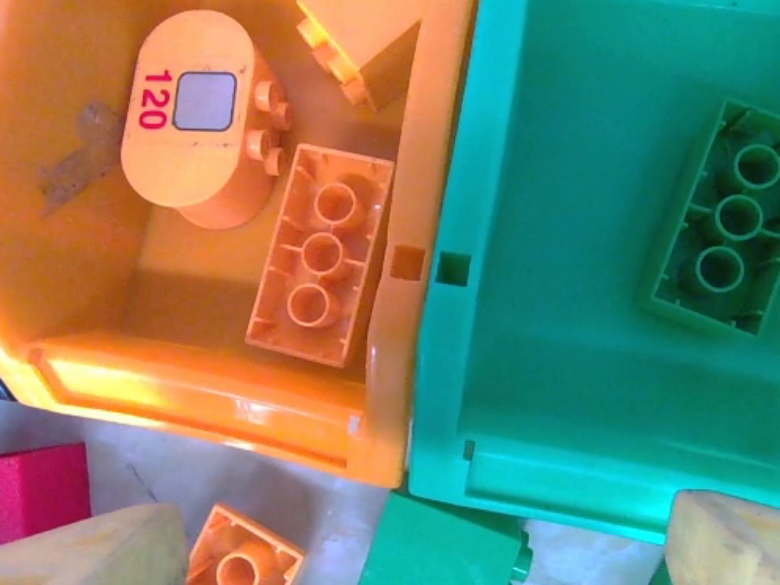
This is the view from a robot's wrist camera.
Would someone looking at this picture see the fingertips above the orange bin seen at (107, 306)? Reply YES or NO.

NO

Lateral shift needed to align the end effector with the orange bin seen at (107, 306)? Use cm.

left by 10.4 centimeters

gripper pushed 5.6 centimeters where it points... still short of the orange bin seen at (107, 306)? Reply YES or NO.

YES

